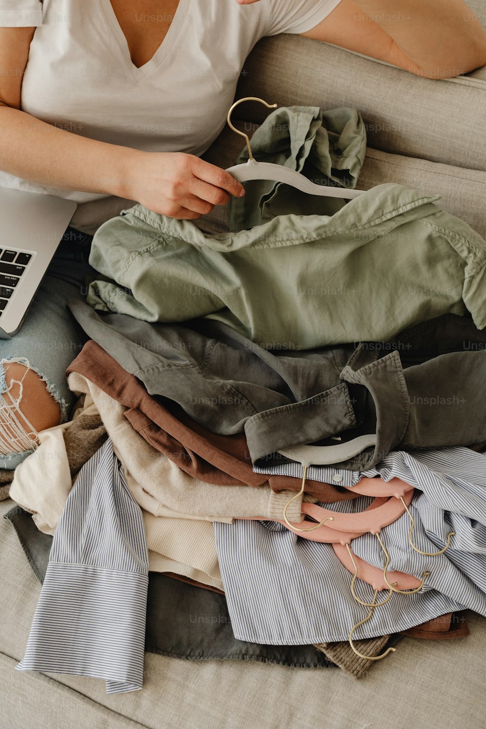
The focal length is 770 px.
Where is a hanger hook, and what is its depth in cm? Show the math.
Location: (362, 623)
Endpoints: (371, 660), (374, 590)
Apparent span = √((374 − 371)² + (660 − 590)²) = 70 px
Real span ≈ 7.5 cm
Distance from the camera = focal length × real span / apparent span = 770 × 7.5 / 70 = 82.5 cm
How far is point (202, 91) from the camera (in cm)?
103.5
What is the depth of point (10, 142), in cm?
94.8
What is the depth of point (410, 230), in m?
0.91
